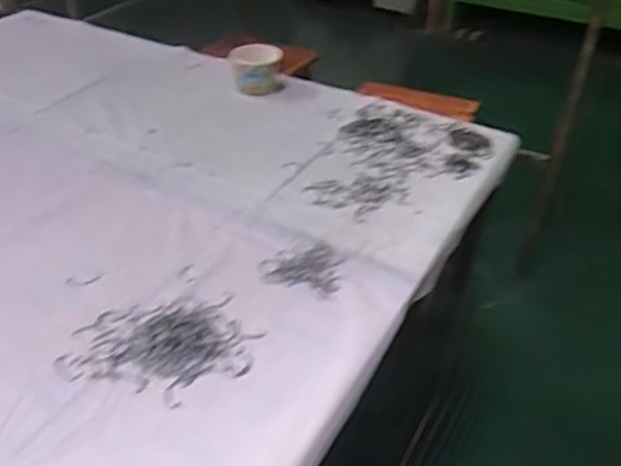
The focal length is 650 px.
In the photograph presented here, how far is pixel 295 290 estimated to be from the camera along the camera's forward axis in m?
0.824

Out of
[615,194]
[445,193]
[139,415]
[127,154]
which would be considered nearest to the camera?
[139,415]

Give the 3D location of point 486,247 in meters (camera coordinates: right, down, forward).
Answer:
(0.554, 0.046, 2.068)

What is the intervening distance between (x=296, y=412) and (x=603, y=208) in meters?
1.672

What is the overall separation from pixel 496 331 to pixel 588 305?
0.272 metres

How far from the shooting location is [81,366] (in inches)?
27.56

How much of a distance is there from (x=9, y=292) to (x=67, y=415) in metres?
0.208

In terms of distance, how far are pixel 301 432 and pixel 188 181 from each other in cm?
53.4

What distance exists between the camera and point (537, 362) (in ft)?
6.216

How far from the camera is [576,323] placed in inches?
75.50

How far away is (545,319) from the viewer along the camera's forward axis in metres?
1.954

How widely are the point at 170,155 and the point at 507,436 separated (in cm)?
118.1

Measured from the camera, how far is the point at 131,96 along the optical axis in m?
1.290

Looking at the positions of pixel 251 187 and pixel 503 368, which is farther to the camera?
pixel 503 368

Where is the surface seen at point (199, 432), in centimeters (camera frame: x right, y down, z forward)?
(-11.1, 19.8, 64.3)

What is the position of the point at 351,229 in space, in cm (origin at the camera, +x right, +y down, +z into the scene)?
(5.9, -0.5, 93.5)

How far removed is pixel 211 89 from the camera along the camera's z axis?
4.225 feet

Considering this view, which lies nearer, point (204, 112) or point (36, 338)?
point (36, 338)

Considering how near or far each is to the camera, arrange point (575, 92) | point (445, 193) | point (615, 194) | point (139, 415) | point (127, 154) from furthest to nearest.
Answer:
1. point (615, 194)
2. point (575, 92)
3. point (127, 154)
4. point (445, 193)
5. point (139, 415)

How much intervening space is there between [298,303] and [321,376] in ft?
0.402

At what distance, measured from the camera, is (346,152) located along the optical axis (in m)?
1.131

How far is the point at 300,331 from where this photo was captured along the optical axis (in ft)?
2.497

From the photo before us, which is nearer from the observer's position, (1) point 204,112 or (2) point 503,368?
(1) point 204,112
